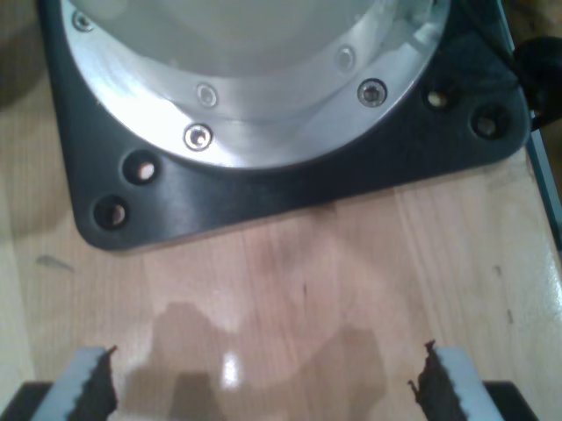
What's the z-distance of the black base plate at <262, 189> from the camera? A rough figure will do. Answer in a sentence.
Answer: In camera coordinates, the black base plate at <262, 189> has a depth of 17 cm.
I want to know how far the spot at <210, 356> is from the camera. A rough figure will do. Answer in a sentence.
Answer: From the lens, the spot at <210, 356> is about 17 cm away.
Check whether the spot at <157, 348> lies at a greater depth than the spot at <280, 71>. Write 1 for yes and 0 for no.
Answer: 1
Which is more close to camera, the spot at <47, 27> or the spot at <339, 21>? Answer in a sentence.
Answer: Of the spot at <47, 27> and the spot at <339, 21>, the shallower in depth is the spot at <339, 21>.
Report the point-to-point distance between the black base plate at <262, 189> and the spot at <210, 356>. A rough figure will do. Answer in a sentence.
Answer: Measured point to point, the black base plate at <262, 189> and the spot at <210, 356> are 6 cm apart.
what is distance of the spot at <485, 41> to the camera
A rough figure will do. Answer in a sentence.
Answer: By my estimate, the spot at <485, 41> is 16 cm from the camera.
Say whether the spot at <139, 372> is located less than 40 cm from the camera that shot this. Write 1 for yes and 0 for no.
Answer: 1
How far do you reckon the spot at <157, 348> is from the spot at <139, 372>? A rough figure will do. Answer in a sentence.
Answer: Taking depth into account, the spot at <157, 348> and the spot at <139, 372> are 1 cm apart.
